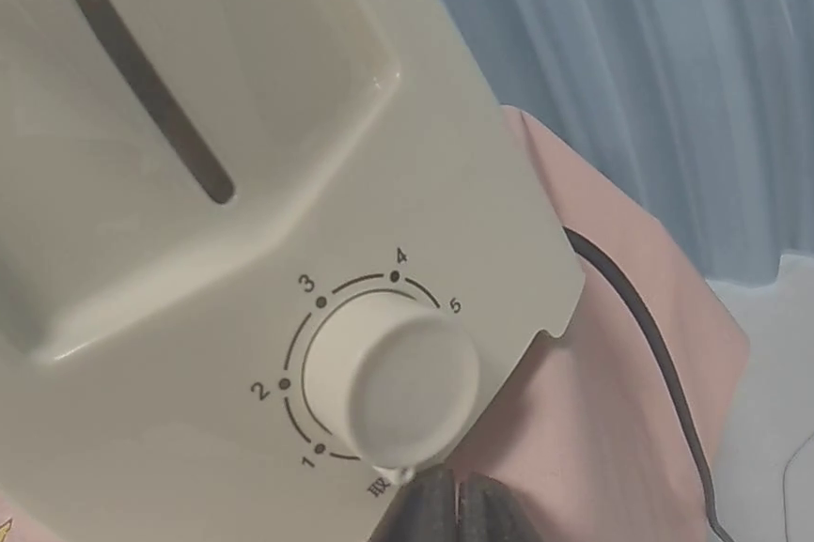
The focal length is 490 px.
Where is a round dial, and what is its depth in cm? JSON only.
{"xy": [389, 375], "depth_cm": 7.7}
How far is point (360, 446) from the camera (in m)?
0.075
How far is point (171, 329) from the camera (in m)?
0.066
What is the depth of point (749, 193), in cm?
89.3
